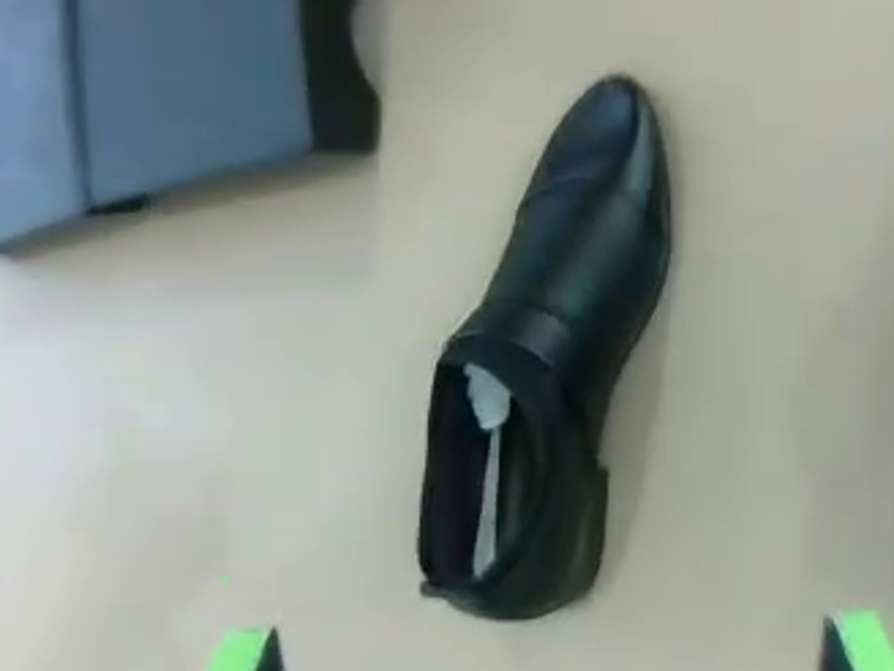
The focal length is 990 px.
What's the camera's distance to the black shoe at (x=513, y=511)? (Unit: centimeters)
Maybe 44.4 centimeters.
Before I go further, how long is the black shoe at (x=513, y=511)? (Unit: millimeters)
Somewhere around 268 millimeters.
